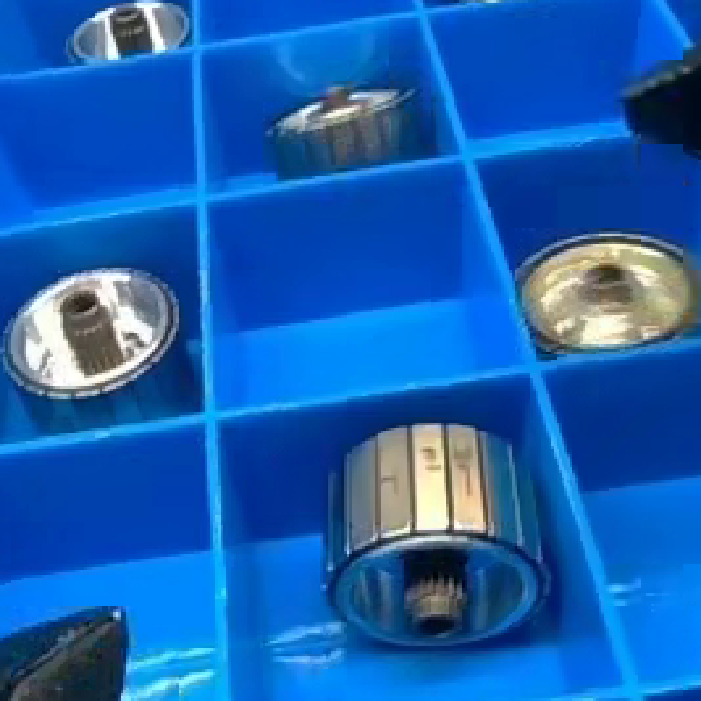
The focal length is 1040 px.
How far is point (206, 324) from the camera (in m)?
0.177
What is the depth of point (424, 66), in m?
0.225
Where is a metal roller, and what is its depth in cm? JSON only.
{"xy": [437, 560], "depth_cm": 15.0}
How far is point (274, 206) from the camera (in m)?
0.197
